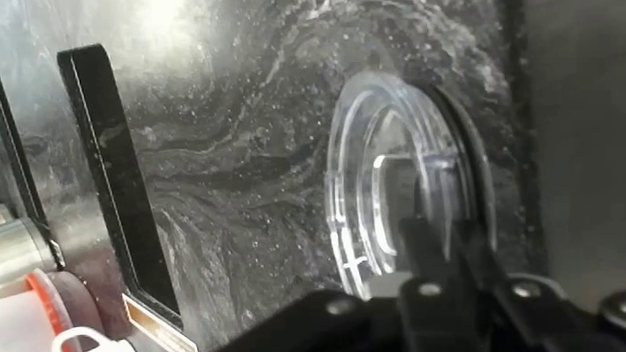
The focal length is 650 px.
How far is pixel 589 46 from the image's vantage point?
0.758 ft

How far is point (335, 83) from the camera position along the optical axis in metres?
0.278

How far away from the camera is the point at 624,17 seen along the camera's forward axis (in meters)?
0.242

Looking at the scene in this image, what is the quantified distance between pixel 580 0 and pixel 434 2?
0.171ft

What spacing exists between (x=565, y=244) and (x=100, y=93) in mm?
455

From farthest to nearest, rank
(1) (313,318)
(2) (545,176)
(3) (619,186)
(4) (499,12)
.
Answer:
1. (3) (619,186)
2. (2) (545,176)
3. (4) (499,12)
4. (1) (313,318)

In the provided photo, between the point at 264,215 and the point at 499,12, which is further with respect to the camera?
the point at 264,215

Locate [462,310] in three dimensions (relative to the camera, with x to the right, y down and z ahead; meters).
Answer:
(0.028, 0.025, 0.119)

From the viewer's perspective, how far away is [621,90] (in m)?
0.248

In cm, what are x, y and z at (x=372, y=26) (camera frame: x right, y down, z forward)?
(2.3, -5.7, 24.8)

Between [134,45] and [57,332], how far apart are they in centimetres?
48.6

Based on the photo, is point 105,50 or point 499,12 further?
point 105,50

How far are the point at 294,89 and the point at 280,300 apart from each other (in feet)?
0.472

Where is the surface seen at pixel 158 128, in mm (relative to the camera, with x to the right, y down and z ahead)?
(-110, -34, 465)

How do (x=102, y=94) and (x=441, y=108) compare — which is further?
(x=102, y=94)

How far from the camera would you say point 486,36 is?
0.675 feet

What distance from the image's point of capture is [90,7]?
0.488 meters

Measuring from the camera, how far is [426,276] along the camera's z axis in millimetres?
132

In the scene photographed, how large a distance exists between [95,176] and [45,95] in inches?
4.63

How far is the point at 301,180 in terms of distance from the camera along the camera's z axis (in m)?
0.327

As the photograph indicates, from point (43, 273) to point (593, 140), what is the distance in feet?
2.567

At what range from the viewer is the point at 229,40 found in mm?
339

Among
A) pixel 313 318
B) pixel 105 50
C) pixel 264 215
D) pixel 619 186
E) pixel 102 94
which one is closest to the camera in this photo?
pixel 313 318
